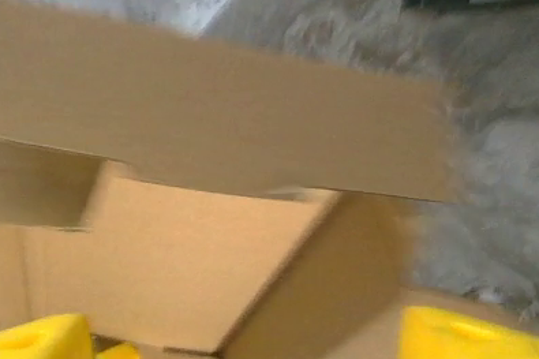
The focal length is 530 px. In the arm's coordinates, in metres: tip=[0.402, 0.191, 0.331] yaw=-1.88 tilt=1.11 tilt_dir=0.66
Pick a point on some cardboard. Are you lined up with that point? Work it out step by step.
Cardboard: at (143, 202)
Spot straight below the gripper: right of the image
Offset right in the image ≈ -0.183 m
Offset up in the image ≈ 0.018 m
Image right, in the arm's axes = (cos(yaw), sin(yaw)) = (cos(-1.88), sin(-1.88)) = (-0.304, -0.953)
Image up, in the arm's axes = (-sin(yaw), cos(yaw)) = (0.953, -0.304)
Move = offset right × image right + offset up × image up = -0.183 × (-0.304, -0.953) + 0.018 × (0.953, -0.304) = (0.073, 0.169) m
Target = tip + move = (0.402, 0.191) + (0.073, 0.169) = (0.475, 0.360) m
Length of the move = √(0.073² + 0.169²) = 0.184 m
Lined up (within 0.02 m)? 0.184 ≥ 0.02, so no
